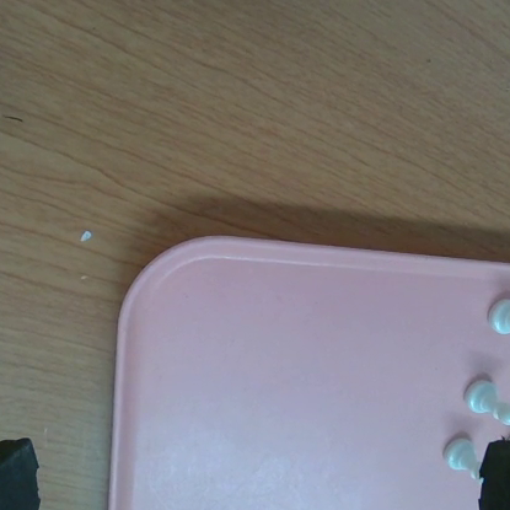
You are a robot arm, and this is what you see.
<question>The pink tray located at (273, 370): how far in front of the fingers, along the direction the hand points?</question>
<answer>3.7 inches.</answer>
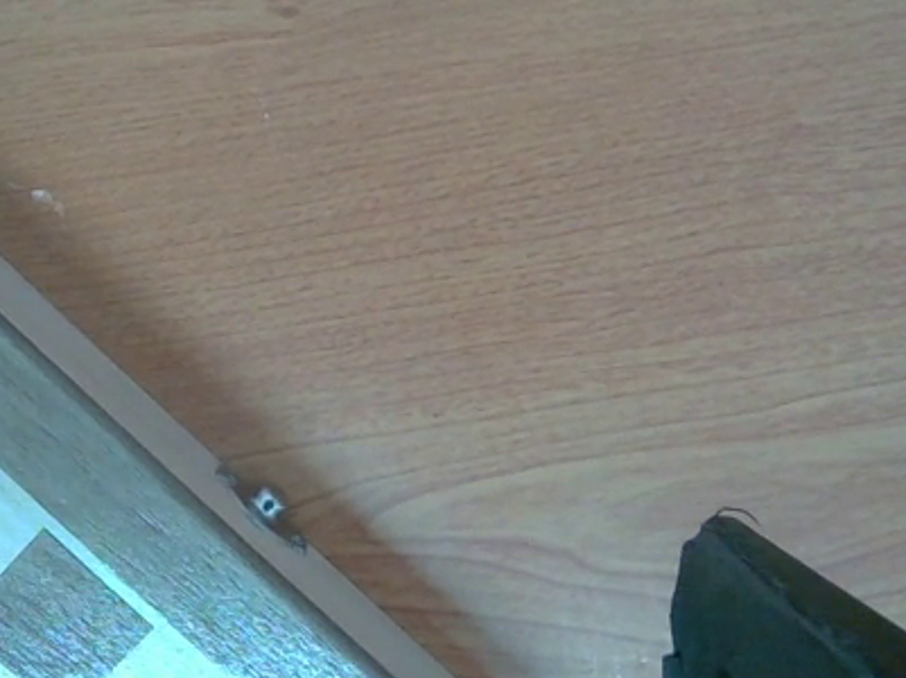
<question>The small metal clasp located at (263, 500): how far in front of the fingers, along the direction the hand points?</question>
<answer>3.2 inches.</answer>
